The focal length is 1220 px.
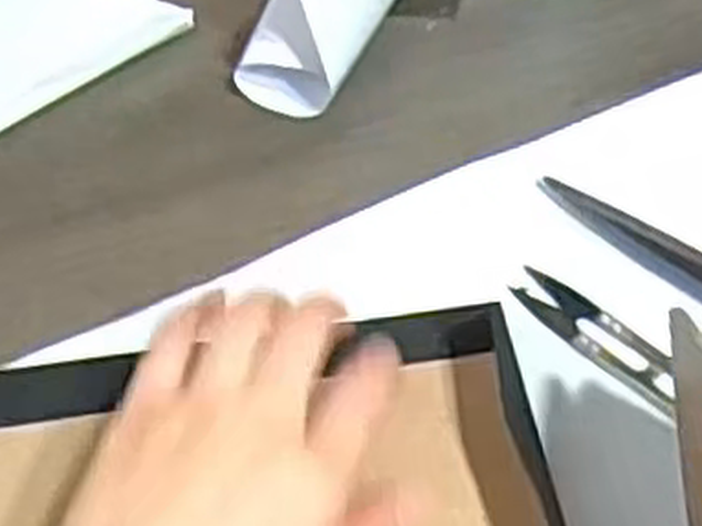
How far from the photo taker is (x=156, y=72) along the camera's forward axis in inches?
22.68

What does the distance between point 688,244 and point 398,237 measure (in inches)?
4.62

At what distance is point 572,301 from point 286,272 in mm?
115

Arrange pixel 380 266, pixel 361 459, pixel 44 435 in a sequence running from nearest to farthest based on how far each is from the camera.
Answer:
pixel 361 459, pixel 44 435, pixel 380 266

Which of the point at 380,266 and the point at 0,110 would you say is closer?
the point at 380,266

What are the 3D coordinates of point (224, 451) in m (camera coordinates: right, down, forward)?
(-0.038, 0.056, 0.363)

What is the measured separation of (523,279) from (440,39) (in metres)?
0.147

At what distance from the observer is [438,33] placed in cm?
59.2

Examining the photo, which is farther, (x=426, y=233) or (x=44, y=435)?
(x=426, y=233)

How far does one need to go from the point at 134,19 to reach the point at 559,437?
28.9cm

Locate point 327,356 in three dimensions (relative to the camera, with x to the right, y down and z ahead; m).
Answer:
(-0.008, 0.030, 0.392)

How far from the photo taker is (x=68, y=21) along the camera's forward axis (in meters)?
0.592

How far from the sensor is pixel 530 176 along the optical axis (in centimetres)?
53.0

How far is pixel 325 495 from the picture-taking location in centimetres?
36.3

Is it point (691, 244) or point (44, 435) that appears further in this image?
point (691, 244)

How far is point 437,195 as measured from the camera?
52.6 cm

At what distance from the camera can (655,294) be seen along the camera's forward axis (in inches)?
19.45

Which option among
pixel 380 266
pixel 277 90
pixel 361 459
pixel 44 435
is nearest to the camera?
pixel 361 459

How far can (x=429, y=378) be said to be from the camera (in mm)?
458

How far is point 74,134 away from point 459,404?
22.4cm

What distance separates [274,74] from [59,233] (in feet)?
0.395

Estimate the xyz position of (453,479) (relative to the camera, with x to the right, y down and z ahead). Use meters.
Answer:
(0.036, 0.076, 0.439)

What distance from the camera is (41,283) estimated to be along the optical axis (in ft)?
1.670
